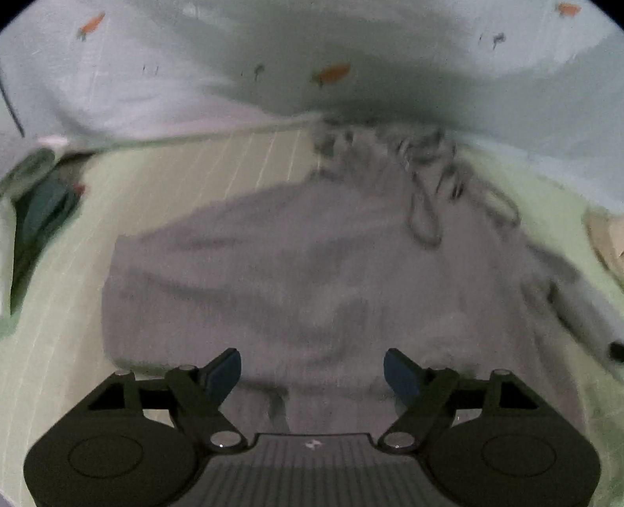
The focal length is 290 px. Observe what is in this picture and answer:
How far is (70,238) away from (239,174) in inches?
10.10

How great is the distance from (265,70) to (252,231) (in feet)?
0.946

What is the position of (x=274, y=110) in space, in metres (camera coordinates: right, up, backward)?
(-0.064, 0.251, -0.469)

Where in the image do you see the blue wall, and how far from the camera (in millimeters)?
[155,85], 398 millimeters

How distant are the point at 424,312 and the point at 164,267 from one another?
0.810 ft

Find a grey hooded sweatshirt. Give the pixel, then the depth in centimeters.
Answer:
[305, 282], 23.7 centimeters

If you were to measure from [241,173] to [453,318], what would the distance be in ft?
1.021

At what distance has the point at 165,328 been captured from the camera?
8.18 inches

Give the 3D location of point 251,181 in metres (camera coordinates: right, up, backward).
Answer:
(-0.078, 0.095, -0.369)

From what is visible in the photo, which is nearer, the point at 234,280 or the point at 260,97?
the point at 234,280

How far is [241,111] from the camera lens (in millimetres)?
462

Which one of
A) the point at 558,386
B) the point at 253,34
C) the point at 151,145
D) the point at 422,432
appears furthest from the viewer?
the point at 151,145

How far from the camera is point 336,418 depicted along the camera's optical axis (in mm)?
168

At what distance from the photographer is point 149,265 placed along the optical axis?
0.882ft

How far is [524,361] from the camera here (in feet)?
0.672

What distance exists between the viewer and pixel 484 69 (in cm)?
33.4

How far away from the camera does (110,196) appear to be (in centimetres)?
35.2

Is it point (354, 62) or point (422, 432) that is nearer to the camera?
point (422, 432)

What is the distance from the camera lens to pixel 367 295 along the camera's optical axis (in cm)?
23.5
